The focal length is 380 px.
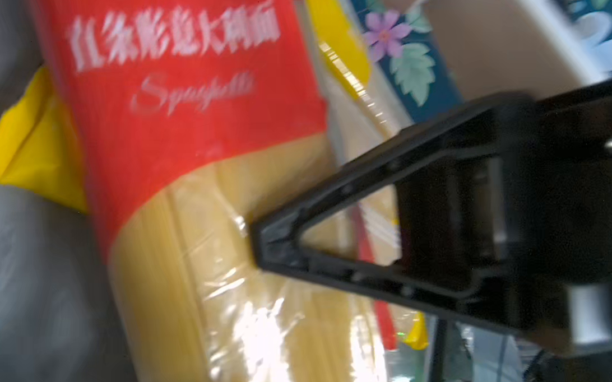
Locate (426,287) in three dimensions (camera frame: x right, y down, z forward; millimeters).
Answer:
(34, 27, 114)

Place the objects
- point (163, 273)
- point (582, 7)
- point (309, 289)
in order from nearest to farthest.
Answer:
1. point (163, 273)
2. point (309, 289)
3. point (582, 7)

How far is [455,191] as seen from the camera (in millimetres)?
120

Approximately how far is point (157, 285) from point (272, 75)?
0.071 meters

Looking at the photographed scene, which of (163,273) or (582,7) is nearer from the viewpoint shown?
(163,273)

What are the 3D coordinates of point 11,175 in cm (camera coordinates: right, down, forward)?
(-8.9, -0.4, 10.4)

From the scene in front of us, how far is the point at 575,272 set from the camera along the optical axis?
0.104m

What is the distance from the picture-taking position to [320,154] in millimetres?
129

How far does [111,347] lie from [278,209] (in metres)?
0.078

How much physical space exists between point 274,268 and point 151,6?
0.081m

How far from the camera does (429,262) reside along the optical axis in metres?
0.131

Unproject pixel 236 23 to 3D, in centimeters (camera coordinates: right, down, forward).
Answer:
(-2.3, -5.0, 12.0)

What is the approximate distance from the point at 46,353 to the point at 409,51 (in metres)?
0.510

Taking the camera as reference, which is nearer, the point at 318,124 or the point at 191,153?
the point at 191,153

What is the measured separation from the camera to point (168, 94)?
0.107 meters

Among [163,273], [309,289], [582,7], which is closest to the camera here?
[163,273]

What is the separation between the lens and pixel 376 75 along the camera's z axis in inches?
14.31

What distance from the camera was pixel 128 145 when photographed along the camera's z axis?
0.101 metres

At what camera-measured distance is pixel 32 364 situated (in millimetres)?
104

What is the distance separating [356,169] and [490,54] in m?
0.063

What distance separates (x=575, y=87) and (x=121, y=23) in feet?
0.432

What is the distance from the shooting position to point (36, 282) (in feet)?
0.366
